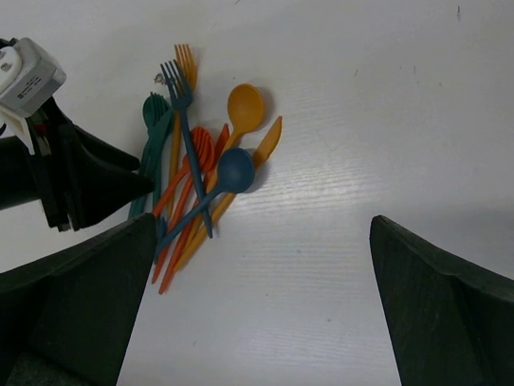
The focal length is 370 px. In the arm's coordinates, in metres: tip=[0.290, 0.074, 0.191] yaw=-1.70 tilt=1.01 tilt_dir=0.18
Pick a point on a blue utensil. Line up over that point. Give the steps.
Blue utensil: pixel (179, 90)
Going straight down, the gripper lands at: (363, 212)
Error right in the image ≈ -0.180 m
Error up in the image ≈ 0.119 m
Image right, in the arm's axes = (cos(yaw), sin(yaw)) = (cos(-1.70), sin(-1.70)) = (-0.129, -0.992)
Image up, in the arm's axes = (-sin(yaw), cos(yaw)) = (0.992, -0.129)
Move = error right · image right + error up · image up = -0.180 · (-0.129, -0.992) + 0.119 · (0.992, -0.129) = (0.141, 0.163) m
New position = tip + move = (0.290, 0.074) + (0.141, 0.163) = (0.431, 0.237) m
Length of the move = √(0.141² + 0.163²) = 0.216 m
Lined up before moving (within 0.02 m)? 0.216 ≥ 0.02, so no
